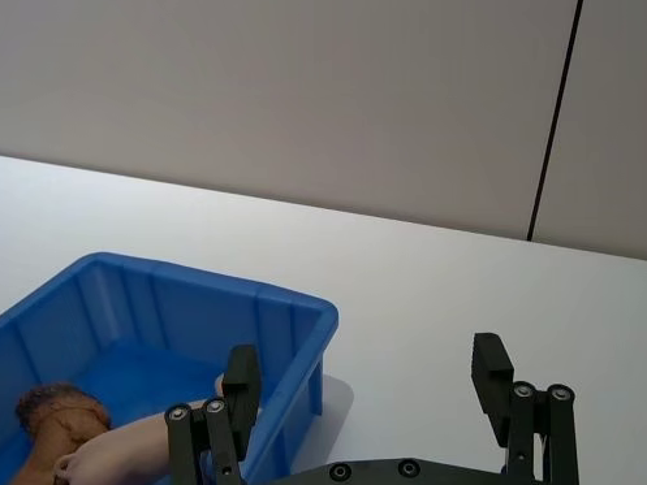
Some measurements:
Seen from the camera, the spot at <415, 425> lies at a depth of 0.312 meters.
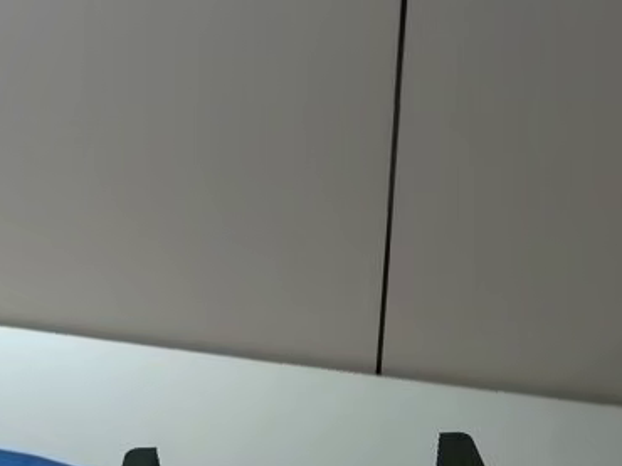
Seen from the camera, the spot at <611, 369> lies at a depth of 0.509 meters.
